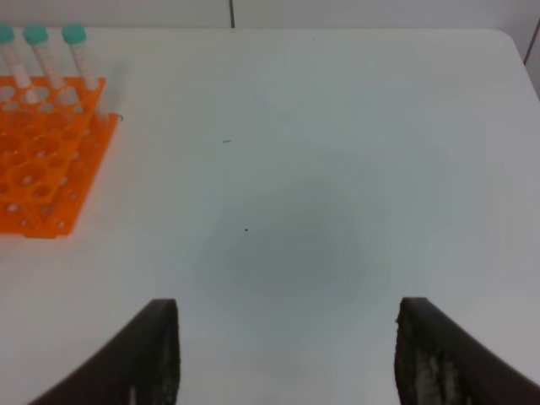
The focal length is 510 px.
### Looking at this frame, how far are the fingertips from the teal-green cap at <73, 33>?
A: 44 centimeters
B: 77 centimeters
A

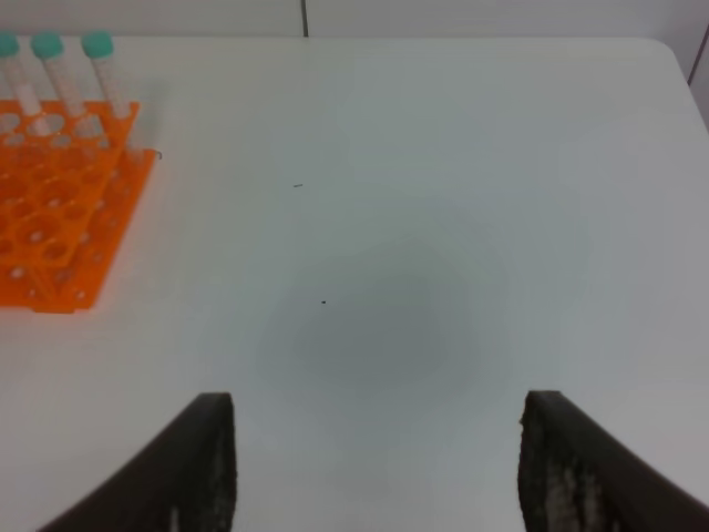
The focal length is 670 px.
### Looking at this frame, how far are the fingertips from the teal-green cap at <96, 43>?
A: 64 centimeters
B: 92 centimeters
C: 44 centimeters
C

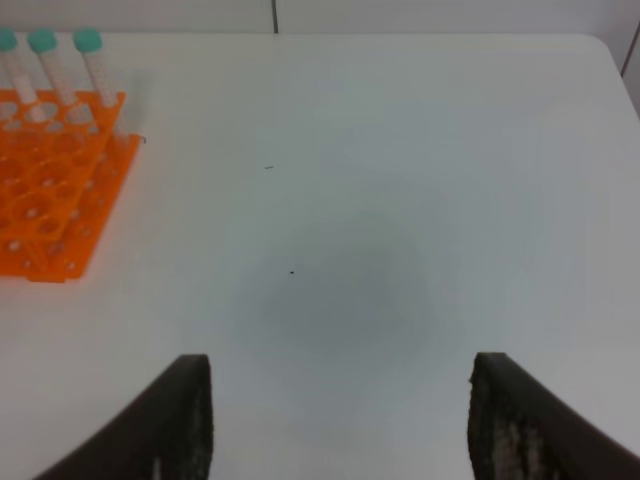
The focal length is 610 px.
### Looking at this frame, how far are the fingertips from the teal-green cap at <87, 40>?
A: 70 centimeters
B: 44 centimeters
B

